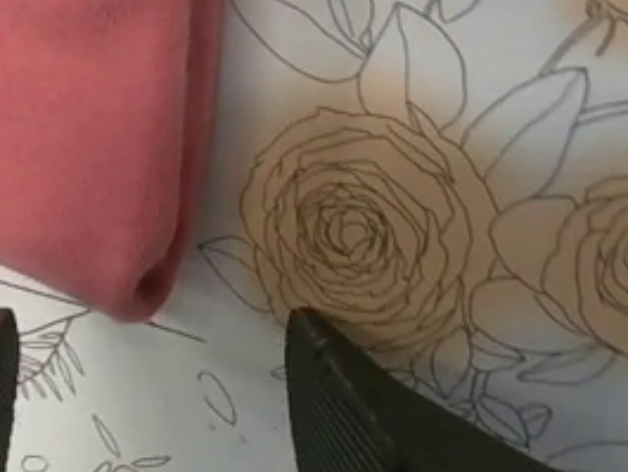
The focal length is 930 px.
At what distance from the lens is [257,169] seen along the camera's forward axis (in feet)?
0.48

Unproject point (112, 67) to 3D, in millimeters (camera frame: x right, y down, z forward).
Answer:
(-27, -23, 124)

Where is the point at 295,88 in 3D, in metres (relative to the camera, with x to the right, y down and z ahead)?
(-0.003, -0.022, 0.139)

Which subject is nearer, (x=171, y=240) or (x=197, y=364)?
(x=171, y=240)

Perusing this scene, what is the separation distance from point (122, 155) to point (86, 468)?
8.6 centimetres

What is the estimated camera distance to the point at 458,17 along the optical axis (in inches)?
4.98

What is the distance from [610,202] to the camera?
127mm

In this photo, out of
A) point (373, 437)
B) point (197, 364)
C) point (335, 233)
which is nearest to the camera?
point (373, 437)

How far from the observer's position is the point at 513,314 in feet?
0.45

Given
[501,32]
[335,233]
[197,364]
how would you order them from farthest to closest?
1. [197,364]
2. [335,233]
3. [501,32]

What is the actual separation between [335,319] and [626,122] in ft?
0.17

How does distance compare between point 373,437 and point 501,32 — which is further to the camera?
point 501,32

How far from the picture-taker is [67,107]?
0.419 ft

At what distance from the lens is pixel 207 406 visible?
0.551ft

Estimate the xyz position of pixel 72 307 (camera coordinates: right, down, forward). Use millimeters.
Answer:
(-46, 14, 174)

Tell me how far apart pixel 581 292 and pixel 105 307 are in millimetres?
69

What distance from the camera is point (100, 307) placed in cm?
14.4

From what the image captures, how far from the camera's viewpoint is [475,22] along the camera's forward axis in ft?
0.41

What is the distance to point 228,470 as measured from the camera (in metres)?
0.17

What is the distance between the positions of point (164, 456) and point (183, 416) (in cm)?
1.2

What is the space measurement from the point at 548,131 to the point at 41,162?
7.0 cm

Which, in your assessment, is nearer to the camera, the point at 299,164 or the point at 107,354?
the point at 299,164
